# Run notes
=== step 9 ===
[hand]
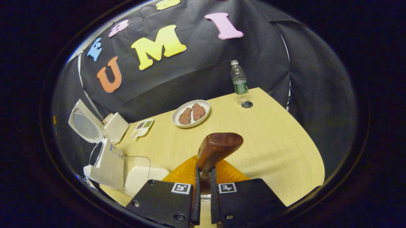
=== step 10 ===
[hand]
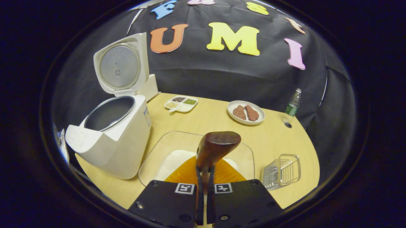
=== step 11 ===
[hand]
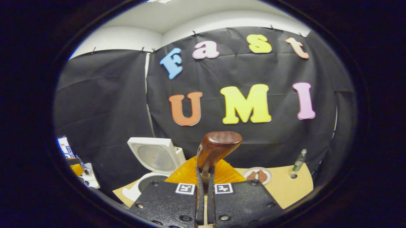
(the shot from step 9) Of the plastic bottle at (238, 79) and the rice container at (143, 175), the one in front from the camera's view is the rice container.
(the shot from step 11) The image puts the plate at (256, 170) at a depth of 544 mm.
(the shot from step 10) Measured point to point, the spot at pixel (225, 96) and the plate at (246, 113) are 244 mm apart.
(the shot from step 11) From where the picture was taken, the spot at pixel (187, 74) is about 813 mm away.
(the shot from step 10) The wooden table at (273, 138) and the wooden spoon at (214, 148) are 403 mm apart.
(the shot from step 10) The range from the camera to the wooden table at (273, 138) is 346 mm.
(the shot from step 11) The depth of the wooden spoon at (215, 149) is 76 mm.
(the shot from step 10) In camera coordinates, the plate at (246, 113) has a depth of 508 mm.
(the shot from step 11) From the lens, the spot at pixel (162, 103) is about 862 mm away.
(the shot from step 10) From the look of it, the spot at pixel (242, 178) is 79 mm from the camera.
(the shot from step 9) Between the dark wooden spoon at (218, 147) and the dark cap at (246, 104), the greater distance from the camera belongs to the dark cap.
